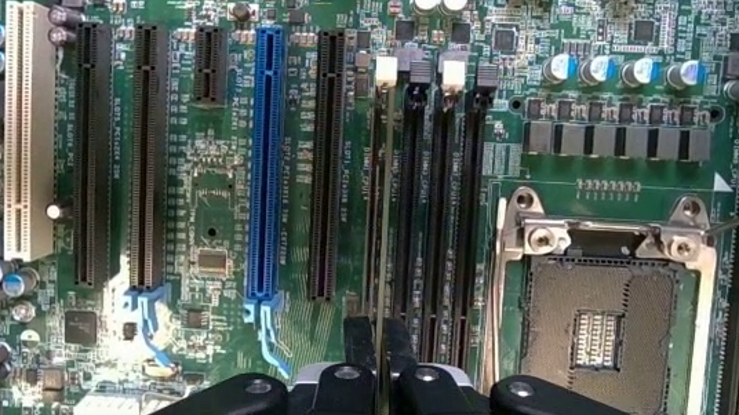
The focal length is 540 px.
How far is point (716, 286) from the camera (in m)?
0.18
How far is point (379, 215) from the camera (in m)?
0.18
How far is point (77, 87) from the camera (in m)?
0.18
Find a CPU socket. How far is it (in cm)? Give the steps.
Pixel: (603, 319)
Edge pixels: (487, 300), (710, 318)
Size in pixels = sqrt((710 - 487)**2 + (318 - 300)**2) = 224 px
Actual size ~ 7.7 cm
Depth = focal length * actual size / size in pixels = 540 * 7.7 / 224 = 18.6 cm
